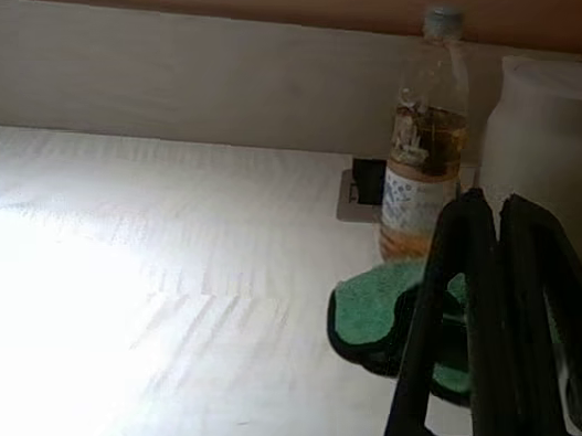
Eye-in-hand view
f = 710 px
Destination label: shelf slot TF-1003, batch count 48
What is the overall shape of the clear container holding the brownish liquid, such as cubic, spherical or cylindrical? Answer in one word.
Cylindrical
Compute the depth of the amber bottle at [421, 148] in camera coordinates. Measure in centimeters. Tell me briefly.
The depth of the amber bottle at [421, 148] is 59.6 centimeters.
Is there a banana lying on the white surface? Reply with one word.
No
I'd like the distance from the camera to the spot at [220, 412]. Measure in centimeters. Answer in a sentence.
From where the picture was taken, the spot at [220, 412] is about 48.8 centimeters away.
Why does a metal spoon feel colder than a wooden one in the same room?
Metal conducts heat away from your hand faster than wood does, so it feels colder.
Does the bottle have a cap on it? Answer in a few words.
Yes, it's capped.
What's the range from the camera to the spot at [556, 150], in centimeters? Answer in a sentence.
The distance between the lens and the spot at [556, 150] is 54.2 centimeters.
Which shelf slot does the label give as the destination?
The label gives shelf slot TF-1003 as the destination.
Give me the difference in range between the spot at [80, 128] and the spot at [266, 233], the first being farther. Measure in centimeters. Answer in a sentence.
With the spot at [266, 233] set to zero depth, the spot at [80, 128] sits at 20.9 centimeters.
